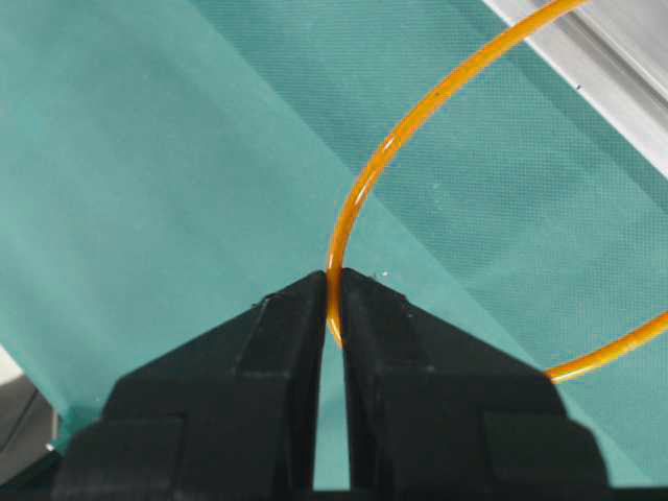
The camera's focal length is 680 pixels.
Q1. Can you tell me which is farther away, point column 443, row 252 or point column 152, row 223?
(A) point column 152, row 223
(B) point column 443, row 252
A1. (A) point column 152, row 223

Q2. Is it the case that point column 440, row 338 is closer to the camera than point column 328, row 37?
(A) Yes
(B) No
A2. (A) Yes

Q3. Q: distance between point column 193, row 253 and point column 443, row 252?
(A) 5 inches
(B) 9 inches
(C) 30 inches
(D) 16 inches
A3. (A) 5 inches

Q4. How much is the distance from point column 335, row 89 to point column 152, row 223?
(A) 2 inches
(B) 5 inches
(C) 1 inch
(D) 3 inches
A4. (B) 5 inches

